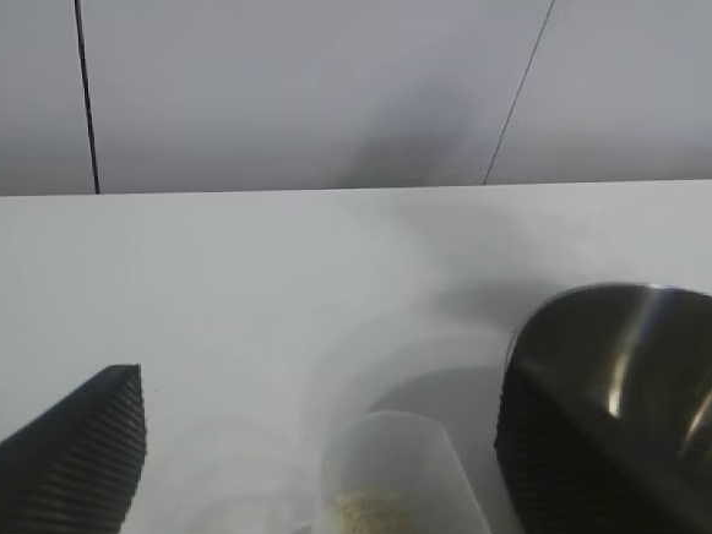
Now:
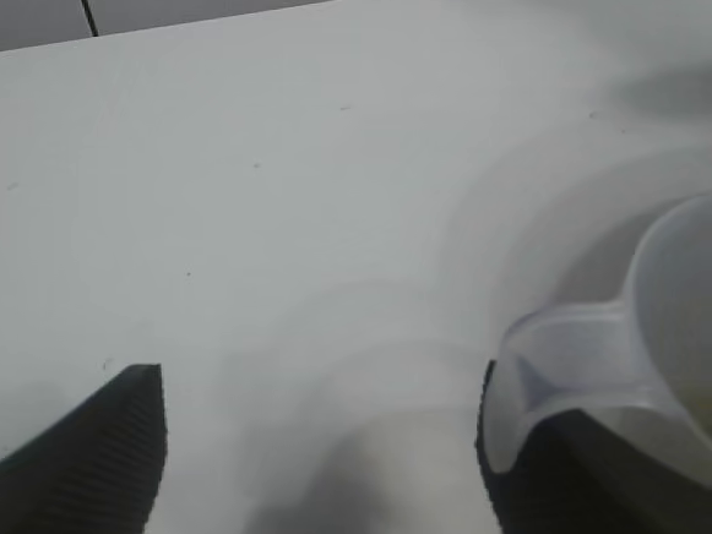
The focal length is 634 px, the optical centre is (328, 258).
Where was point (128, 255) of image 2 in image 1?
[129, 360]
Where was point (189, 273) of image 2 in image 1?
[167, 377]
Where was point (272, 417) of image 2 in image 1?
[210, 470]
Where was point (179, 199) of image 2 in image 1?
[164, 325]
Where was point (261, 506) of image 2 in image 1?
[199, 520]
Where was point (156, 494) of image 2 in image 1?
on the gripper
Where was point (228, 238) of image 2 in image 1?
[193, 356]
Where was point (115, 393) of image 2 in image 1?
on the gripper
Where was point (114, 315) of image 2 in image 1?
hidden
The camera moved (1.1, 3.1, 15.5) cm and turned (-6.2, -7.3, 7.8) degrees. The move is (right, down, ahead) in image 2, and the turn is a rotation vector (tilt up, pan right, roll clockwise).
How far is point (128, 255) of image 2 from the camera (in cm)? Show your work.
In image 1: (129, 360)
Lens distortion: small
With the camera's turn undone = (129, 360) rotated by (6.2, 7.3, -7.8) degrees = (227, 308)
Parallax in x = 227 − 128 = 99 px
Pixels from centre = 227 − 328 = -101 px
Depth = (focal length × move right − pixels from centre × move ahead) / parallax = (634 × 1.1 − (-101) × 15.5) / 99 = (697.4 − (-1565.5)) / 99 = 2262.9 / 99 = 22.9 cm
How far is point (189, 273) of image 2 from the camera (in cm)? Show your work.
In image 1: (167, 377)
Lens distortion: small
With the camera's turn undone = (167, 377) rotated by (6.2, 7.3, -7.8) degrees = (265, 320)
Parallax in x = 265 − 189 = 76 px
Pixels from centre = 265 − 328 = -63 px
Depth = (focal length × move right − pixels from centre × move ahead) / parallax = (634 × 1.1 − (-63) × 15.5) / 76 = (697.4 − (-976.5)) / 76 = 1673.9 / 76 = 22.0 cm
